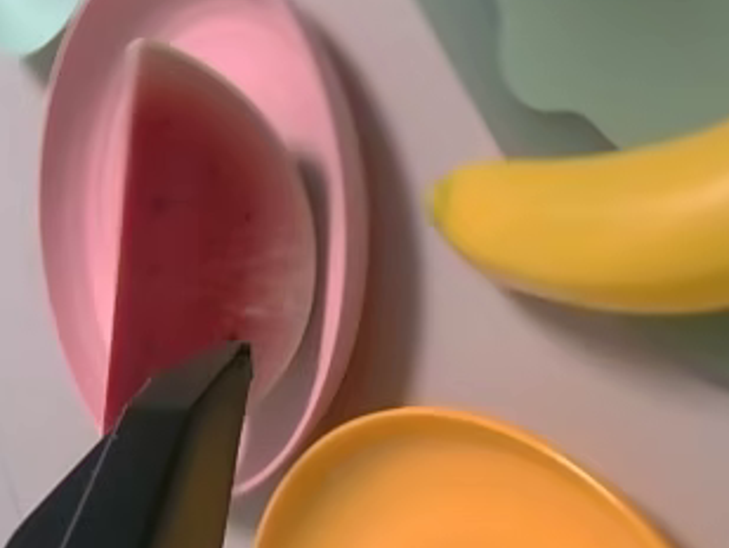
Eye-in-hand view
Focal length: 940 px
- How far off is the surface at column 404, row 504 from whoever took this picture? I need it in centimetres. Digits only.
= 29.4
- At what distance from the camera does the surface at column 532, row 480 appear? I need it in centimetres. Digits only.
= 25.7
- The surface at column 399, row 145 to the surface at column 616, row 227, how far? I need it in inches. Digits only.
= 4.2
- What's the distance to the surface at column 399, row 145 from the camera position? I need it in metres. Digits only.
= 0.298
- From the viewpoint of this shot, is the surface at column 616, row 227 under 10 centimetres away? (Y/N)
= N.
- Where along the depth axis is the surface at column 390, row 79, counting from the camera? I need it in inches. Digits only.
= 11.8
